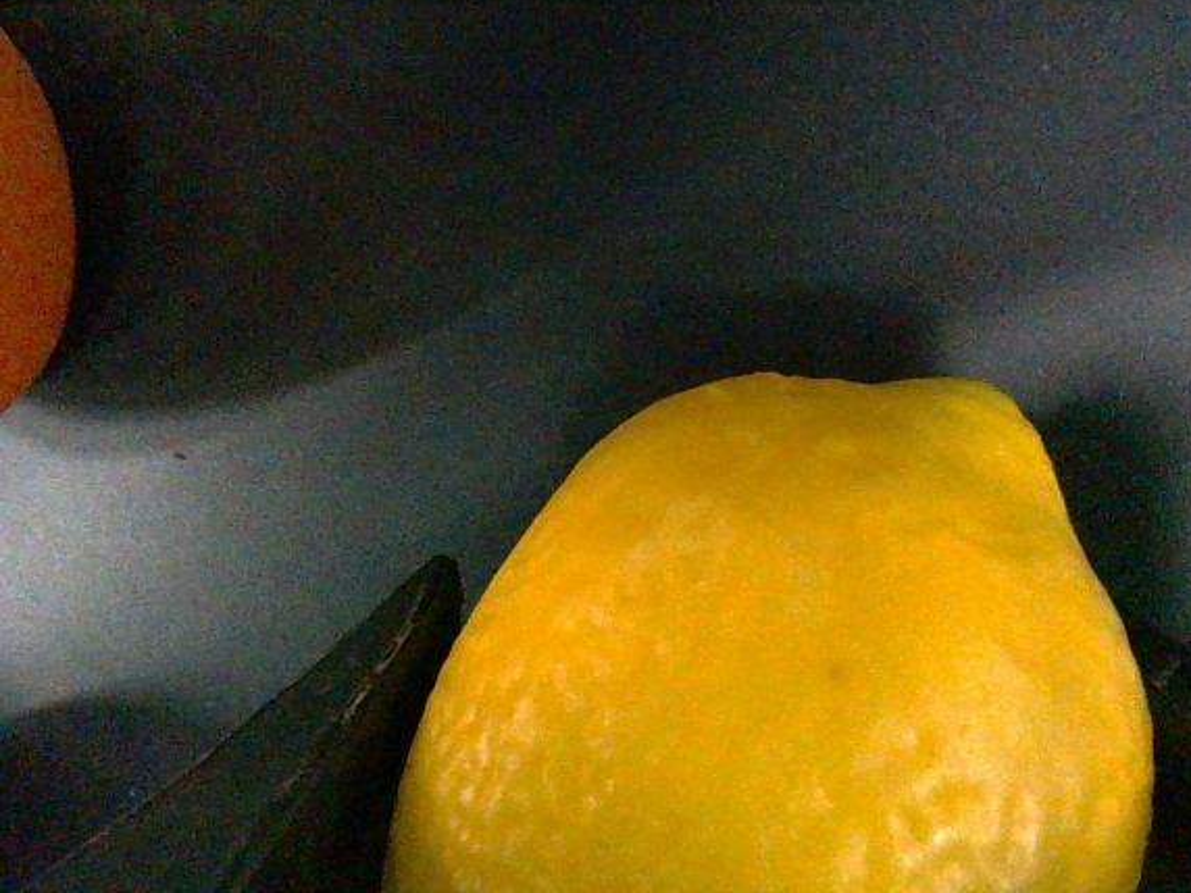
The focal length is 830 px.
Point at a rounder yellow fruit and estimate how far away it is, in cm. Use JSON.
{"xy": [802, 648], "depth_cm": 5.9}
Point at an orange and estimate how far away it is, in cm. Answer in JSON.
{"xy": [34, 173], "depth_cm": 10.5}
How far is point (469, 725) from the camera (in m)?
0.066
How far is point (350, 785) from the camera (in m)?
0.070
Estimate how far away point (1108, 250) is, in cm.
9.8
